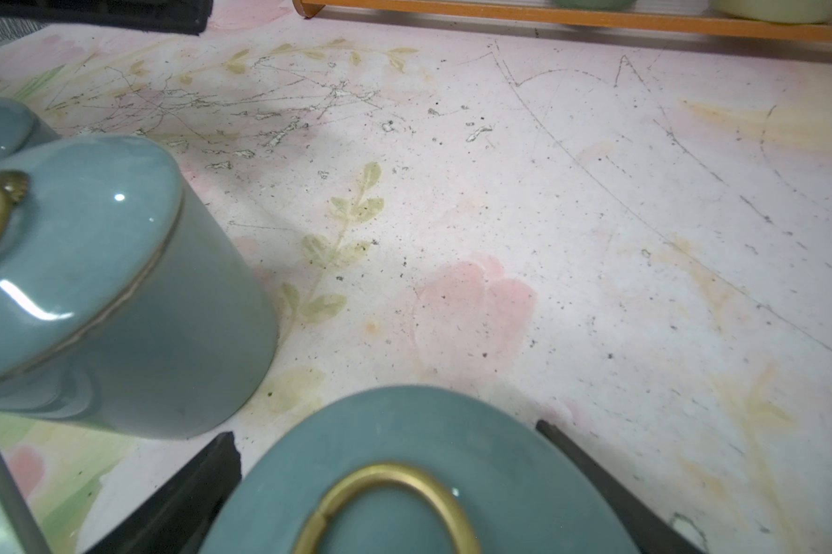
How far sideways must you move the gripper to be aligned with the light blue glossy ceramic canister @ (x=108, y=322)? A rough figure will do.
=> left: 7 centimetres
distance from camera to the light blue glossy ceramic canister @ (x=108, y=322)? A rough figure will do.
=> 7 centimetres
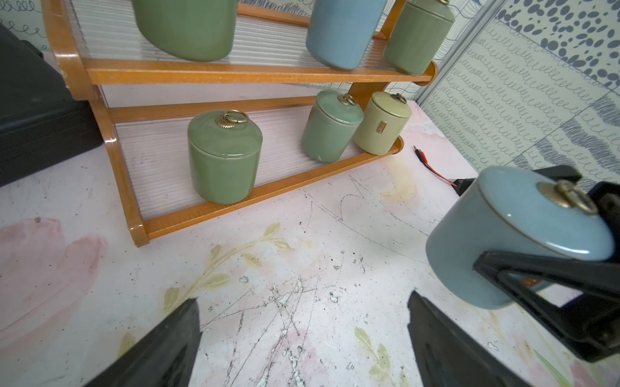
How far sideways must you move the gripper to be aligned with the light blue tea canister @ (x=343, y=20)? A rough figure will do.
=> right: 4 centimetres
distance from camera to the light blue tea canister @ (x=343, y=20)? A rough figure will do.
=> 22 centimetres
